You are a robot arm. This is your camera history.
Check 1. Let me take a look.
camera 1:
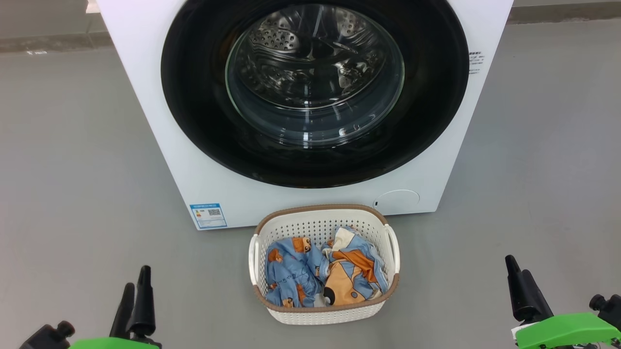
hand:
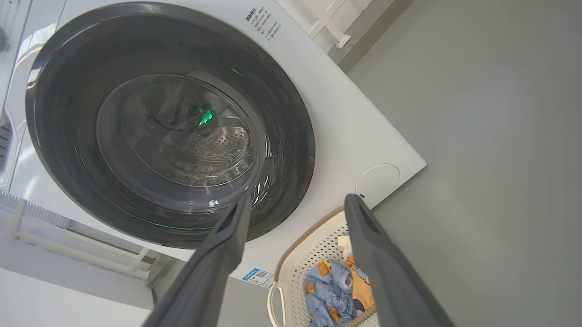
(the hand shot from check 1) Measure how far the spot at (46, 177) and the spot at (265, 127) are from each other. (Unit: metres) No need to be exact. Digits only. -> 0.40
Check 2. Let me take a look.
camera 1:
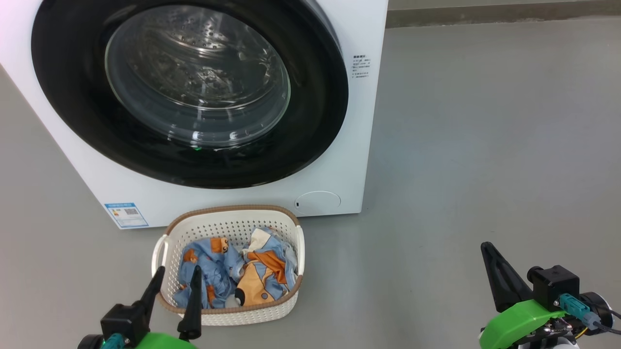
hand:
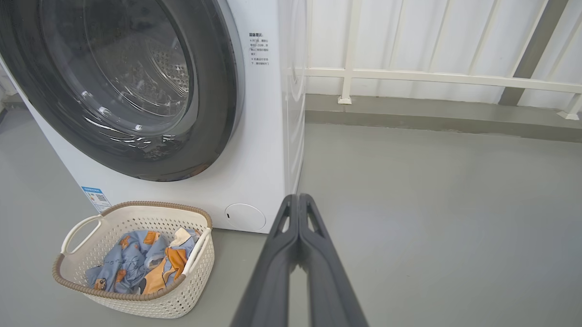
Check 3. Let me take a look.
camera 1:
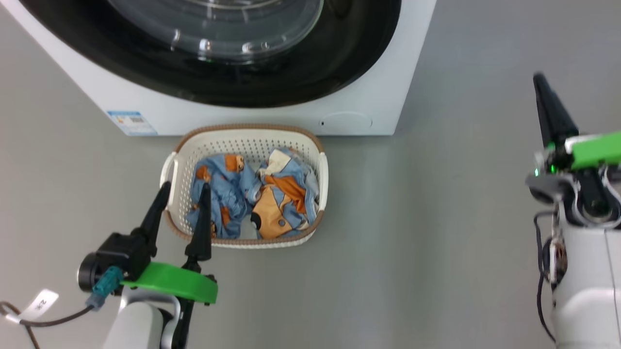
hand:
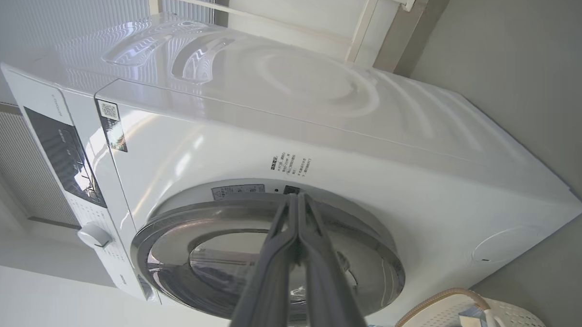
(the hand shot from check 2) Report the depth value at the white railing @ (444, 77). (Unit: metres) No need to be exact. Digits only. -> 1.06
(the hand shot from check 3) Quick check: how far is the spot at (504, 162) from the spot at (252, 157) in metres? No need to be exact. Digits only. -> 0.32
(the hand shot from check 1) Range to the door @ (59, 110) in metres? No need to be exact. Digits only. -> 0.34
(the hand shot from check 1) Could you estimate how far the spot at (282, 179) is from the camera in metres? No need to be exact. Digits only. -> 0.44
